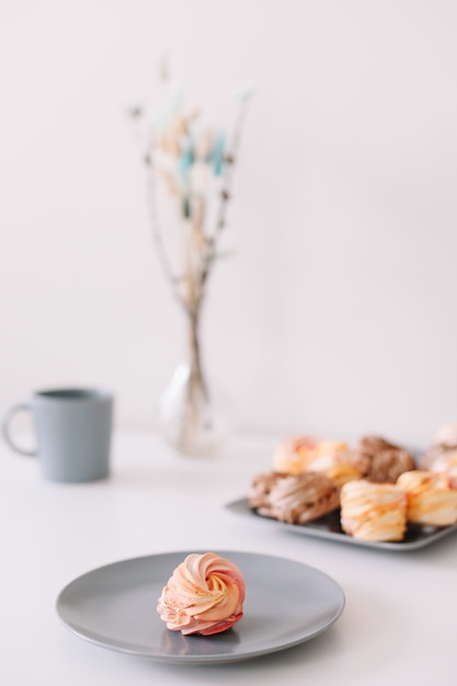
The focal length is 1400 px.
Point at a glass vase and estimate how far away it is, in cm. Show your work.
Location: (193, 403)
Edges: (187, 312), (196, 455)
Apparent size = sqrt((196 - 187)^2 + (455 - 312)^2) = 143 px
True size ≈ 16.0 cm
Distance = focal length * true size / apparent size = 1400 * 16.0 / 143 = 156.6 cm
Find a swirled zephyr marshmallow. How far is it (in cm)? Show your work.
Location: (203, 595)
Edges: (164, 621), (240, 571)
Apparent size = sqrt((240 - 164)^2 + (621 - 571)^2) = 91 px
True size ≈ 6.2 cm
Distance = focal length * true size / apparent size = 1400 * 6.2 / 91 = 95.4 cm
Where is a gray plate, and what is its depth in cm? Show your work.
Location: (147, 636)
Edges: (57, 612), (342, 607)
Apparent size = sqrt((342 - 57)^2 + (612 - 607)^2) = 285 px
True size ≈ 20.2 cm
Distance = focal length * true size / apparent size = 1400 * 20.2 / 285 = 99.2 cm
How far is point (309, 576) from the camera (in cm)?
104.3
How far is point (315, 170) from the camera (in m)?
1.69
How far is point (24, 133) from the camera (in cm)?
184.7
